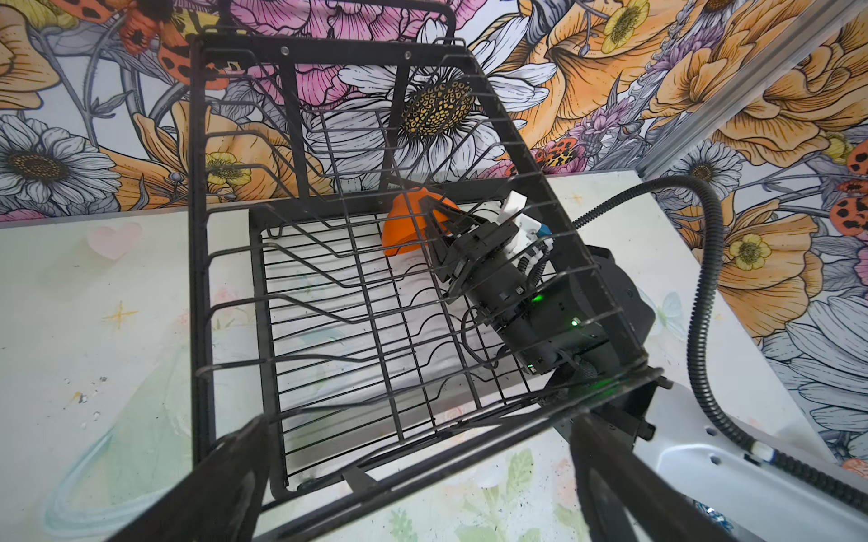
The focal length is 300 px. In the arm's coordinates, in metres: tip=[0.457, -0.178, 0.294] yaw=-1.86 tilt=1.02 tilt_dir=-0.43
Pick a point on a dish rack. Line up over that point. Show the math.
Dish rack: at (197, 235)
Spot straight below the gripper: (363, 452)
Error right in the picture ≈ -0.100 m
Error up in the picture ≈ 0.080 m
Picture right, in the arm's axes = (cos(yaw), sin(yaw)) = (cos(-1.86), sin(-1.86)) = (-0.285, -0.958)
Picture up, in the arm's axes = (-sin(yaw), cos(yaw)) = (0.958, -0.285)
Move = error right · picture right + error up · picture up = -0.100 · (-0.285, -0.958) + 0.080 · (0.958, -0.285) = (0.105, 0.073) m
Target = tip + move = (0.457, -0.178) + (0.105, 0.073) = (0.562, -0.105) m
Length of the move = √(0.105² + 0.073²) = 0.128 m
Lined up before moving (within 0.02 m)? 0.128 ≥ 0.02, so no
